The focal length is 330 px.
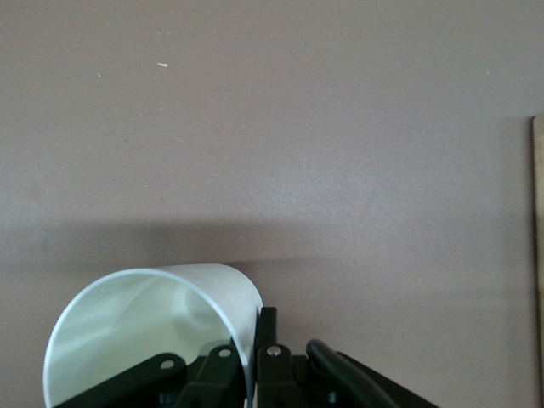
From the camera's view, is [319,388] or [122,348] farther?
[122,348]

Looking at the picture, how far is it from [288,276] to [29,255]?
15.4 cm

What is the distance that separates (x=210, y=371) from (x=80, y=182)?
0.485 ft

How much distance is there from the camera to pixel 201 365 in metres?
0.112

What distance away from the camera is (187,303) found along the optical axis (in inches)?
7.76

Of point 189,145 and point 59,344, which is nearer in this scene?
point 59,344

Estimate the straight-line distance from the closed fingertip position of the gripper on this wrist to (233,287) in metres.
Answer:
0.021

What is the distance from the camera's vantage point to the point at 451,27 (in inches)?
8.16

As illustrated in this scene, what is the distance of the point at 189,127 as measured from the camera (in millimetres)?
200

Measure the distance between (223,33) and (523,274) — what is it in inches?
9.30

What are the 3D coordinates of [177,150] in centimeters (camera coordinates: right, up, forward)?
(-5.8, 3.4, 19.9)

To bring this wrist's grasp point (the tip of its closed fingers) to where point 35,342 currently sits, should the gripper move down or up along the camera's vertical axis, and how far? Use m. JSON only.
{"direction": "down", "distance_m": 0.020}

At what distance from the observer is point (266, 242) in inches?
7.75

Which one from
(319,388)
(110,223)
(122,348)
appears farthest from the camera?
(110,223)

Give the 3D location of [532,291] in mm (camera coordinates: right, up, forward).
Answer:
(157, -52, 197)

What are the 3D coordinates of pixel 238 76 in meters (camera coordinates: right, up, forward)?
(-0.022, 0.079, 0.202)

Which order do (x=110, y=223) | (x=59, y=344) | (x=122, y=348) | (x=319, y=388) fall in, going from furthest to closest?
(x=110, y=223) → (x=122, y=348) → (x=59, y=344) → (x=319, y=388)

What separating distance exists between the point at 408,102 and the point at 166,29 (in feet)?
0.517

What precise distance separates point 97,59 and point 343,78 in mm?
153

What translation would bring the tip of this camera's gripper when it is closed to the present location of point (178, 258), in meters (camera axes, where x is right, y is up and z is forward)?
(-0.046, 0.028, 0.031)

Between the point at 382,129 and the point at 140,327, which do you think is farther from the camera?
the point at 382,129

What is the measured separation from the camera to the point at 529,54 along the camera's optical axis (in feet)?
0.679

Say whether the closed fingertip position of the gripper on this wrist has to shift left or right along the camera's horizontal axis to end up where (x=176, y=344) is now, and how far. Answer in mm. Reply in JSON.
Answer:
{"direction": "left", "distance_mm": 46}

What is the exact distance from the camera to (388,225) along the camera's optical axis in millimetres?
199

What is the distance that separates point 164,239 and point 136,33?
5.07 inches

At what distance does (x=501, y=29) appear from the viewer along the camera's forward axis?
20.8 centimetres

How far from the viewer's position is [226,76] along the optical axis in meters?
0.202
